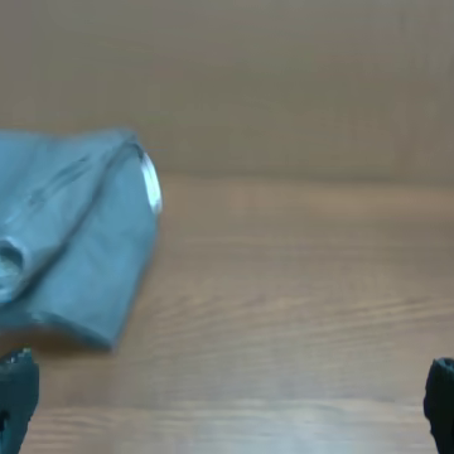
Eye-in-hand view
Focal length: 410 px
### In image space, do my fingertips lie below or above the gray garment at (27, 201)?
Below

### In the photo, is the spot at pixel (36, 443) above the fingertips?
No

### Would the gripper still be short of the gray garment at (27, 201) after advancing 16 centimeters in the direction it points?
Yes

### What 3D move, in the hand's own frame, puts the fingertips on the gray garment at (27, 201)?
186 millimeters to the left, then 67 millimeters down, then 267 millimeters forward

